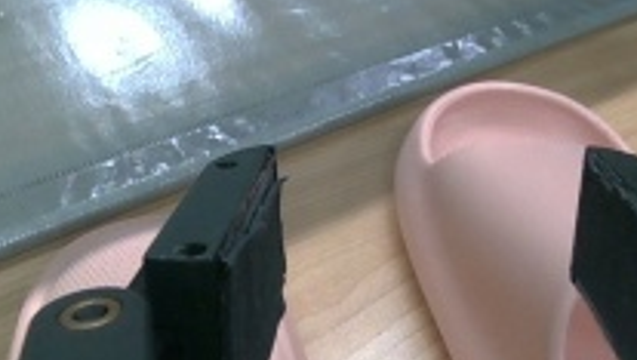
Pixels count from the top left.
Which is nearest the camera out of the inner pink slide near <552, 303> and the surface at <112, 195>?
The inner pink slide near <552, 303>.
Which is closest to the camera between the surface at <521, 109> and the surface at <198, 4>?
The surface at <521, 109>.
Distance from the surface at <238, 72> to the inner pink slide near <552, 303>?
7.9 inches.
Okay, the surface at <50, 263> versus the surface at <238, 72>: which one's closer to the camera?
The surface at <50, 263>.
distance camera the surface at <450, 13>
14.4 inches.
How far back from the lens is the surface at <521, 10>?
14.6 inches.
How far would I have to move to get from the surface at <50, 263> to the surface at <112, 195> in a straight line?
1.4 inches.
